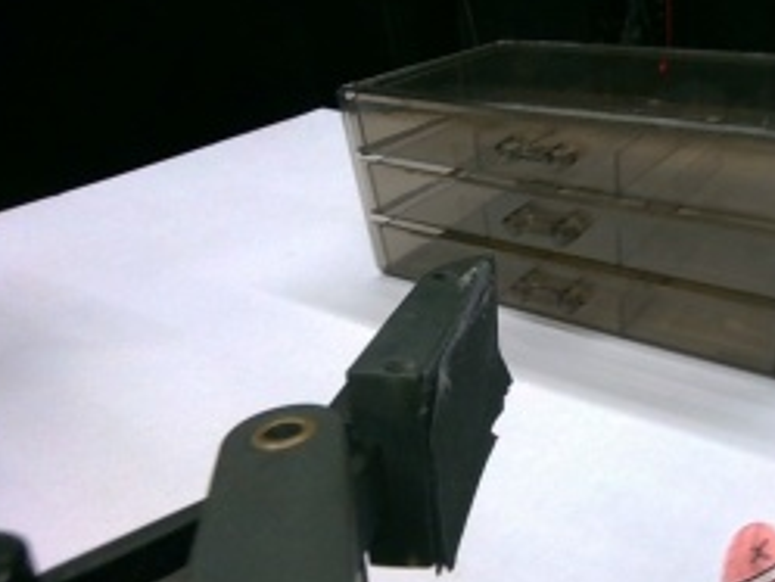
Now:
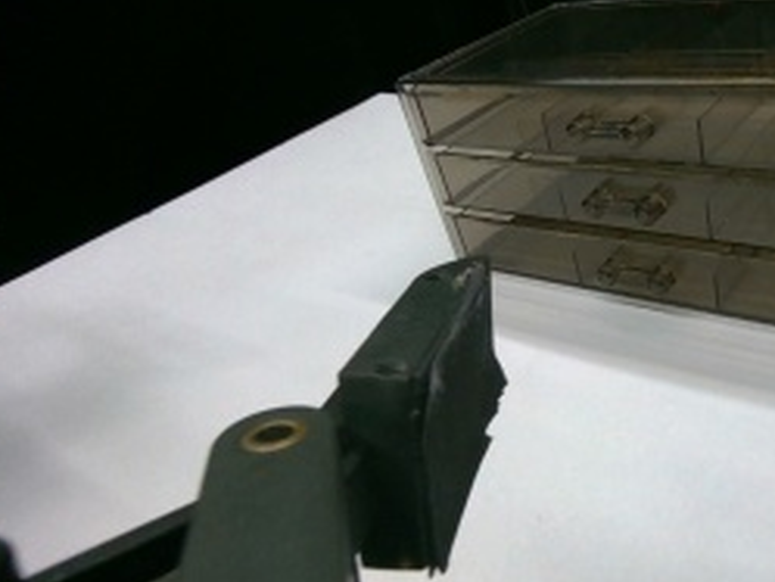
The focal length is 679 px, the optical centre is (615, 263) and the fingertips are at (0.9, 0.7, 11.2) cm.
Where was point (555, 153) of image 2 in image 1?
[483, 172]
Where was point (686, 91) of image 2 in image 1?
[609, 127]
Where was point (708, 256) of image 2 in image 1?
[617, 281]
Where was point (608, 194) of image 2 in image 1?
[529, 214]
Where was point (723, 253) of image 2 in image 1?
[632, 279]
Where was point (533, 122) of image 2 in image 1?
[467, 142]
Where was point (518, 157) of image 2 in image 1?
[447, 173]
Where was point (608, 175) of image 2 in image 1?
[531, 197]
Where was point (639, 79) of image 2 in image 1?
[567, 110]
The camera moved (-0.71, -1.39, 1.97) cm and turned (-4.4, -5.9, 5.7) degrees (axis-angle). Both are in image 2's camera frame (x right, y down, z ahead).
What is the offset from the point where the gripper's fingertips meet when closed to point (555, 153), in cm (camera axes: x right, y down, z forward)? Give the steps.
Match in image 1: (483, 172)
Lens distortion: small
Without the rotation = (483, 172) rotated by (4.4, 5.9, -5.7) degrees = (542, 130)
Disparity in y = 130 - 153 = -23 px
Pixels from centre = 130 - 263 = -133 px
Depth = (focal length * move down - pixels from centre * move ahead) / disparity = (679 * (-1.39) - (-133) * 1.97) / (-23) = (-943.81 - (-262.01)) / (-23) = -681.8 / (-23) = 29.6 cm
Right of the camera = (x - centre x) * depth / focal length = (555 - 615) * 29.6 / 679 = -2.6 cm
Down from the camera = (y - centre y) * depth / focal length = (153 - 263) * 29.6 / 679 = -4.8 cm
Offset = (right, down, depth) - fingertips = (-2.6, -4.8, 29.6) - (0.9, 0.7, 11.2) = (-3.5, -5.5, 18.4) cm
Between the fingers? no
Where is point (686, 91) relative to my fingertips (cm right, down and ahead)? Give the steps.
Match in image 1: (609, 127)
Lens distortion: small
Without the rotation = (609, 127) rotated by (4.4, 5.9, -5.7) degrees = (663, 69)
Disparity in x = 663 - 686 = -23 px
Pixels from centre = 663 - 615 = 48 px
Depth = (focal length * move right - pixels from centre * move ahead) / disparity = (679 * (-0.71) - 48 * 1.97) / (-23) = (-482.09 - 94.56) / (-23) = -576.65 / (-23) = 25.1 cm
Right of the camera = (x - centre x) * depth / focal length = (686 - 615) * 25.1 / 679 = 2.6 cm
Down from the camera = (y - centre y) * depth / focal length = (91 - 263) * 25.1 / 679 = -6.4 cm
Offset = (right, down, depth) - fingertips = (2.6, -6.4, 25.1) - (0.9, 0.7, 11.2) = (1.7, -7.1, 13.9) cm
Between the fingers? no
